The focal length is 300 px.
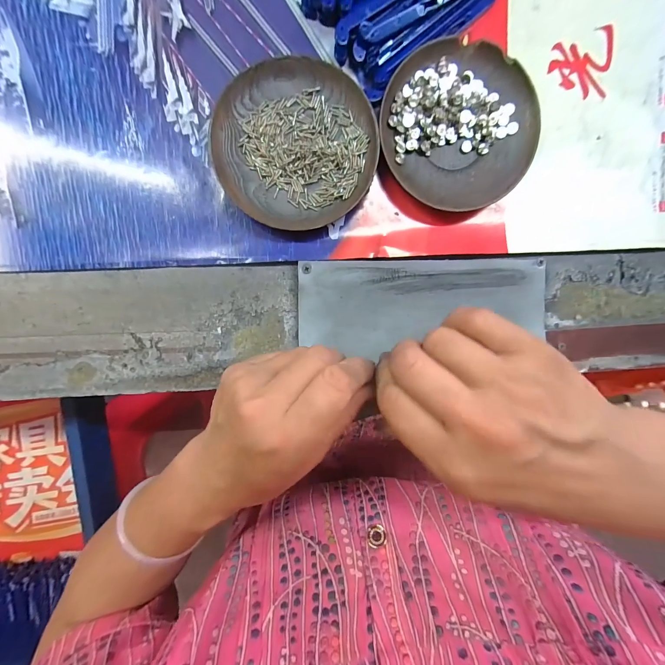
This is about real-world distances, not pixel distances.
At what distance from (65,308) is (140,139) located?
14.3 cm

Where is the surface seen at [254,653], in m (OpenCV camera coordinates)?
(-0.045, 0.184, 0.175)

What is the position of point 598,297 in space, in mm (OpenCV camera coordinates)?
(222, -29, 254)

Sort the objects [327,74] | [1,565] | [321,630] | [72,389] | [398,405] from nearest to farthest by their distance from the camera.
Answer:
[398,405]
[321,630]
[327,74]
[72,389]
[1,565]

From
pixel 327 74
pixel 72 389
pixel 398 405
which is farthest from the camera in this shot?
pixel 72 389

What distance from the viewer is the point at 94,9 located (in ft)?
0.713

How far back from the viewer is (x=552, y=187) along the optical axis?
0.242 meters

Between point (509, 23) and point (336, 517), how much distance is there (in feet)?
1.317

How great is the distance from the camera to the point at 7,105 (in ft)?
0.722

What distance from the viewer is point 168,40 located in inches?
8.79

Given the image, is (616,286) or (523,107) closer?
(523,107)

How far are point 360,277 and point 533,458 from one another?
160 mm

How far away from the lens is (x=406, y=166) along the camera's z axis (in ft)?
0.755

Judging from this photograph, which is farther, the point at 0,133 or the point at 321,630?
the point at 0,133

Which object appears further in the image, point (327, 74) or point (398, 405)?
point (327, 74)

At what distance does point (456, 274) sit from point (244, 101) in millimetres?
204

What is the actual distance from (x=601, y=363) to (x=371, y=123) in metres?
0.268

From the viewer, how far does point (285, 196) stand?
0.229 metres

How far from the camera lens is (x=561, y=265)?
0.822 ft

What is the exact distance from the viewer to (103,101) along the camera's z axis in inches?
8.84

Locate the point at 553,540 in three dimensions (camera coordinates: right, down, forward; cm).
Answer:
(13.4, 12.6, 18.5)

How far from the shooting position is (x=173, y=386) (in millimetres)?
248

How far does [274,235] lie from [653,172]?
308 mm
